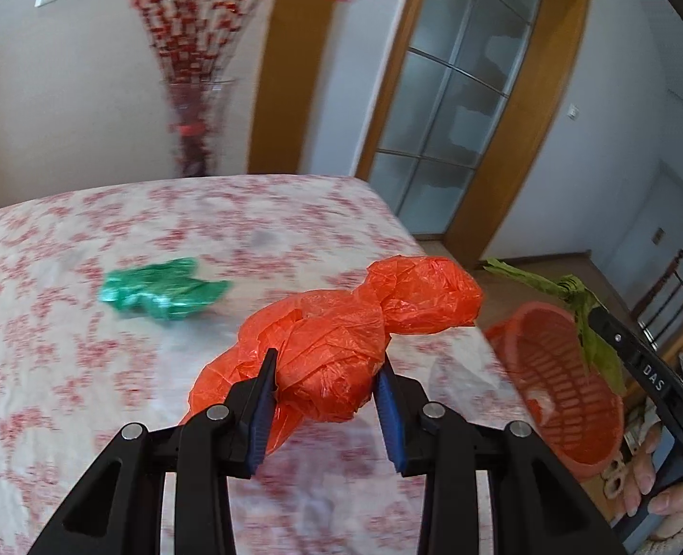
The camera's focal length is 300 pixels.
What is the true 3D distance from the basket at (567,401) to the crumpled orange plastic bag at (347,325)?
0.535m
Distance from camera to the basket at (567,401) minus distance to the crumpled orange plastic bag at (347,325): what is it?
0.274m
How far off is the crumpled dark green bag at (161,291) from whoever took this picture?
0.193m
